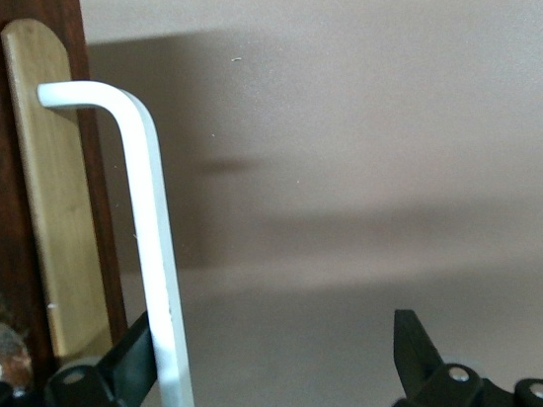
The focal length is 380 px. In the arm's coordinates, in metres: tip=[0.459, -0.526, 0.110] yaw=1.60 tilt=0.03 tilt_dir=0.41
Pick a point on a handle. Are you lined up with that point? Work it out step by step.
Handle: at (150, 230)
Where the gripper would land: (290, 240)
Gap right in the picture ≈ -0.041 m
Gap up in the picture ≈ 0.048 m
Picture right, in the arm's axes = (cos(yaw), sin(yaw)) = (cos(1.60), sin(1.60)) = (-0.029, 1.000)
Picture up, in the arm's axes = (-sin(yaw), cos(yaw)) = (-1.000, -0.029)
Move = gap right · picture right + gap up · picture up = -0.041 · (-0.029, 1.000) + 0.048 · (-1.000, -0.029) = (-0.047, -0.042) m
New position = tip + move = (0.459, -0.526) + (-0.047, -0.042) = (0.412, -0.568) m
Length of the move = √((-0.047)² + (-0.042)²) = 0.063 m
Lined up (within 0.02 m)? 0.063 ≥ 0.02, so no
